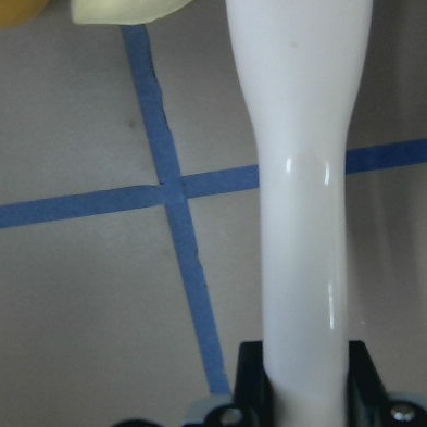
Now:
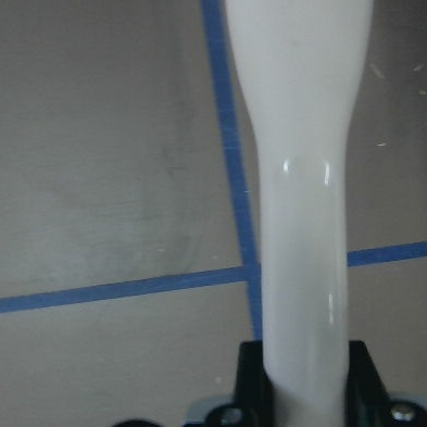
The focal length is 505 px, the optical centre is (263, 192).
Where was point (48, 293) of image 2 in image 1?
out of view
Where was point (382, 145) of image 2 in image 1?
out of view
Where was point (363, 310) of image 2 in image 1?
out of view
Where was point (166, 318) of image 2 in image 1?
out of view
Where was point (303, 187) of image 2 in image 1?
moved
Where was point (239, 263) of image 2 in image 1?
out of view
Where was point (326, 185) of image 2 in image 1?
moved
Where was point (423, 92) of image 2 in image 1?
out of view
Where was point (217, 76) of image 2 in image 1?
out of view
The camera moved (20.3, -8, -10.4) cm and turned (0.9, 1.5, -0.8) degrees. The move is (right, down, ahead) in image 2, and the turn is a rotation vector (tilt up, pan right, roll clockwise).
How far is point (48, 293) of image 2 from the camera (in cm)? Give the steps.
In image 1: out of view, so can't triangulate
Estimated depth ≈ 30.4 cm
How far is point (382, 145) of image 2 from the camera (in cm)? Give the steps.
In image 1: out of view, so can't triangulate
Estimated depth ≈ 27.6 cm
